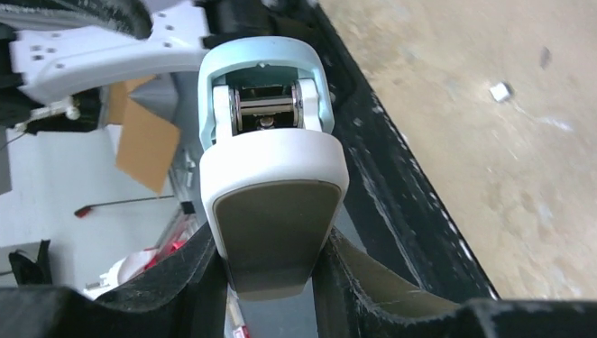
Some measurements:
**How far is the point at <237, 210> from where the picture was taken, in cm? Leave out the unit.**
7.6

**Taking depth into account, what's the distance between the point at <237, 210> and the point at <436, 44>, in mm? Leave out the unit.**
356

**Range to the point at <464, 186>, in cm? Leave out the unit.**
36.8

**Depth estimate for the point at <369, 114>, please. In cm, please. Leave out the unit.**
44.6

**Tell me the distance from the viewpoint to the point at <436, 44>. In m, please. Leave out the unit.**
0.378

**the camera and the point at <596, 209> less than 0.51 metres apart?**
Yes

